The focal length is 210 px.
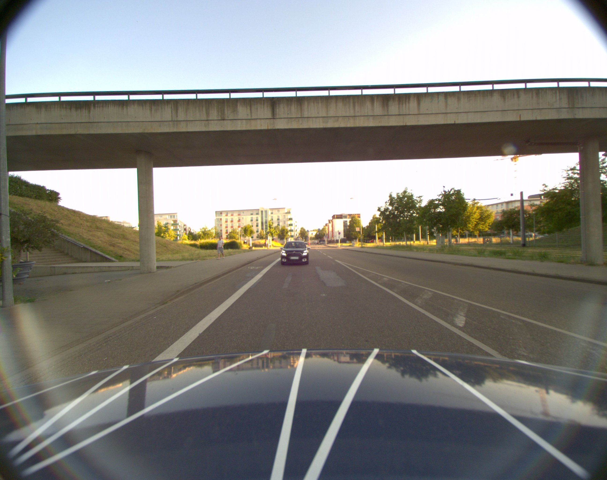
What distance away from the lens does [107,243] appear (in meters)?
17.1

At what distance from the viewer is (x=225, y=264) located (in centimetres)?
1384

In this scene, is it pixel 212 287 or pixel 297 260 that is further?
pixel 297 260

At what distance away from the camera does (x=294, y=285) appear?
25.5ft

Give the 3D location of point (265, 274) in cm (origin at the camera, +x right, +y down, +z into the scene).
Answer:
(-188, 153, 1032)

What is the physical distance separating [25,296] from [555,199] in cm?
3871

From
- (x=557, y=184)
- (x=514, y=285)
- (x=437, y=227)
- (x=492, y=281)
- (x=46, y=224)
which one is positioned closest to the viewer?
(x=514, y=285)

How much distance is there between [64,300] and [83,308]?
1.35m

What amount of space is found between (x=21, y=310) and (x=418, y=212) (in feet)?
94.3

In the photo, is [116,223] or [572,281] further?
[116,223]

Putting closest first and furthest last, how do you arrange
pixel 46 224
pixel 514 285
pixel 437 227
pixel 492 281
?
1. pixel 514 285
2. pixel 492 281
3. pixel 46 224
4. pixel 437 227

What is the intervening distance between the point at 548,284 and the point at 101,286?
15.7m

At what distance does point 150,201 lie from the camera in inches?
385

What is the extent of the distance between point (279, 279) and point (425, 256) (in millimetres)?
13832

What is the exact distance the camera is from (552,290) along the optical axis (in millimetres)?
6517

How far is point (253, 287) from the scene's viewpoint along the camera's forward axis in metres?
7.47

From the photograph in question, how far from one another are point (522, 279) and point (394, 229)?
23859mm

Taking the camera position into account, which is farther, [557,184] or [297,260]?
[557,184]

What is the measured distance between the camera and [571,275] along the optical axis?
327 inches

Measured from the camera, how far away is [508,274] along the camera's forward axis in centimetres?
942

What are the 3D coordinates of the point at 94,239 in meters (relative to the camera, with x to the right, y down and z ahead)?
(-16.43, -0.20, 16.70)

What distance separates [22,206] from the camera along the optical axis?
1610cm

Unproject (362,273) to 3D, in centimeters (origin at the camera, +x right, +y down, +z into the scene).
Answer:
(269, 147, 997)
